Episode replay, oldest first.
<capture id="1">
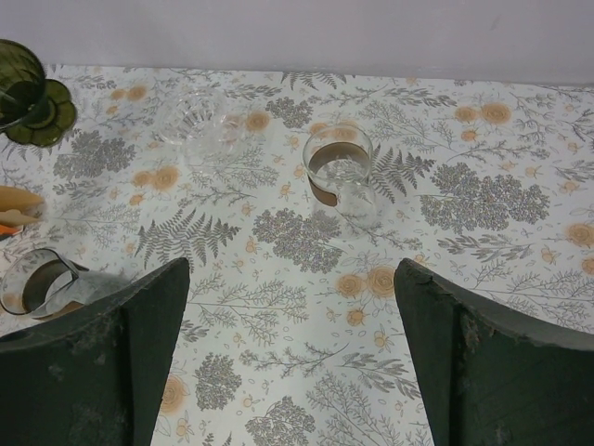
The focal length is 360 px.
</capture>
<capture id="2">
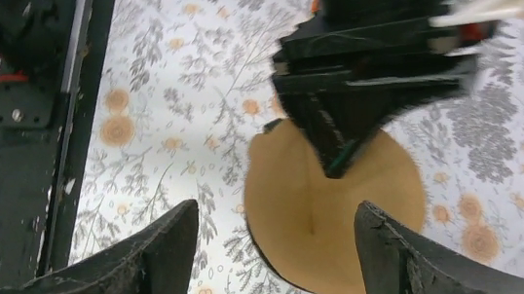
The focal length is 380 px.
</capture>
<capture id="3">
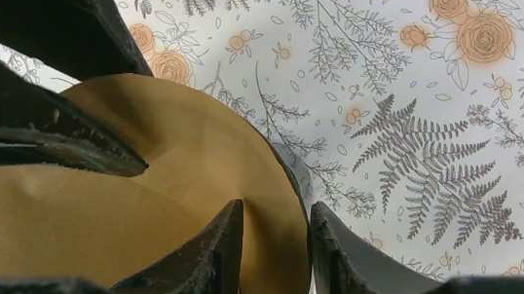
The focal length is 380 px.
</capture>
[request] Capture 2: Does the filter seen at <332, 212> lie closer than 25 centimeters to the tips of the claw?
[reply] yes
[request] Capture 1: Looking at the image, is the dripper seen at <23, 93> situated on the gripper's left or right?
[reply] left
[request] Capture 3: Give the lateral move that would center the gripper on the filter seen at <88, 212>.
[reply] left 7.0 centimeters
